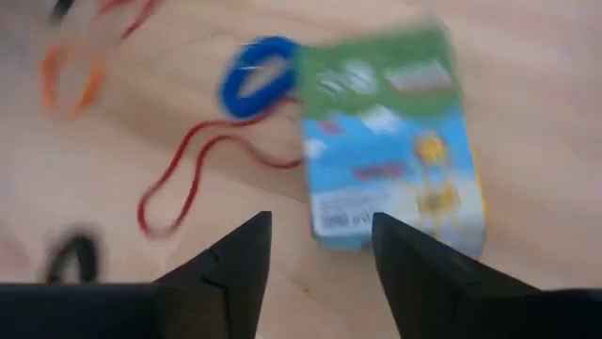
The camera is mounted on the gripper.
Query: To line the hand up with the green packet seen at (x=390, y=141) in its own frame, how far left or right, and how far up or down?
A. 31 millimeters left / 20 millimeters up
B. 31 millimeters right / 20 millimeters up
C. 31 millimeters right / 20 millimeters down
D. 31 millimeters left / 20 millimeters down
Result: B. 31 millimeters right / 20 millimeters up
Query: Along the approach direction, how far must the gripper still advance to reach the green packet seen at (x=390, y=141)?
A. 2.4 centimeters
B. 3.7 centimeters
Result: B. 3.7 centimeters
